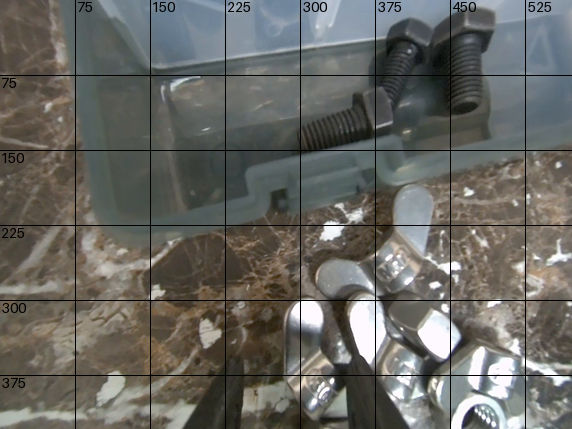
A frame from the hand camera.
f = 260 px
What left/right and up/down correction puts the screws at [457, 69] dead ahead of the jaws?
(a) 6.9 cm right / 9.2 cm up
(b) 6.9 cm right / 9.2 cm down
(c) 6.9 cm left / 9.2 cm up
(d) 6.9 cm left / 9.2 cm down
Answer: a
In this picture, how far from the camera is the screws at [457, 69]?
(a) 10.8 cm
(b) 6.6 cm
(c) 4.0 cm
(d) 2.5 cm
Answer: a
